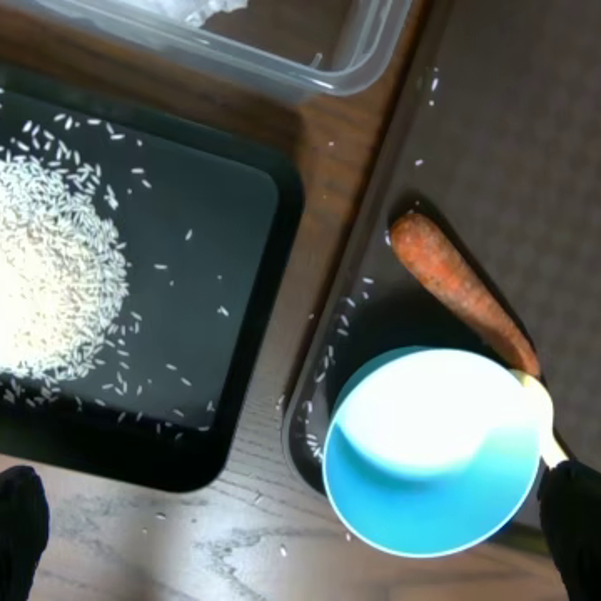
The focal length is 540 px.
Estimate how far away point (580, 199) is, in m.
0.32
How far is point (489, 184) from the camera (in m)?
0.31
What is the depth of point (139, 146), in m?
0.29
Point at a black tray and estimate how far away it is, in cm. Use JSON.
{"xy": [224, 194], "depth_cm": 29.8}
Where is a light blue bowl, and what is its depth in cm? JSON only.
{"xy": [421, 506], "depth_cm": 32.8}
